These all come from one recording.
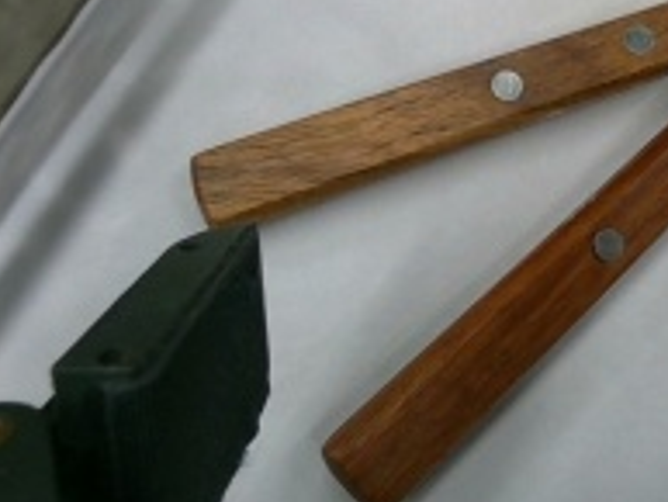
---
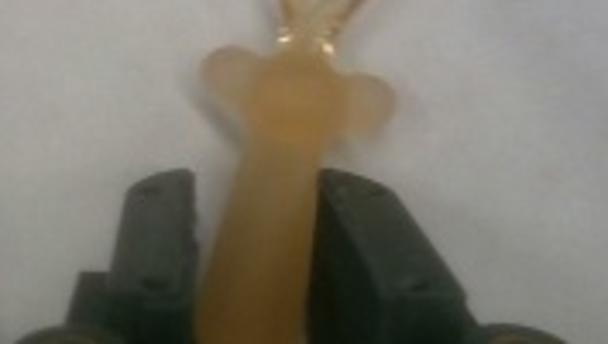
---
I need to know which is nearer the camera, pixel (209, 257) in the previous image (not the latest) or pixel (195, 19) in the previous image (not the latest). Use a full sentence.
Looking at pixel (209, 257) in the previous image (not the latest) and pixel (195, 19) in the previous image (not the latest), the camera sits closer to pixel (209, 257) in the previous image (not the latest).

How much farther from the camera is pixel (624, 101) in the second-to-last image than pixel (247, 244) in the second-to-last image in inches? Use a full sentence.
The front-to-back separation from pixel (247, 244) in the second-to-last image back to pixel (624, 101) in the second-to-last image is 2.0 inches.

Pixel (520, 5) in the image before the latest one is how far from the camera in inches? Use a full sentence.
Pixel (520, 5) in the image before the latest one has a depth from the camera of 6.0 inches.

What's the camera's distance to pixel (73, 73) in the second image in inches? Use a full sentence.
From the lens, pixel (73, 73) in the second image is about 4.4 inches away.

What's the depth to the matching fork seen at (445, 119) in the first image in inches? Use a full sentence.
The distance between the camera and the matching fork seen at (445, 119) in the first image comes out to 5.4 inches.

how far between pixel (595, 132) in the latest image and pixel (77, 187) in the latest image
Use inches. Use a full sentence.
distance from pixel (595, 132) in the latest image to pixel (77, 187) in the latest image is roughly 3.1 inches

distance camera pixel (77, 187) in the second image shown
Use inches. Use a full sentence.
Pixel (77, 187) in the second image shown is at a depth of 4.4 inches.

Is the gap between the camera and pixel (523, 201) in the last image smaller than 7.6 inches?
yes

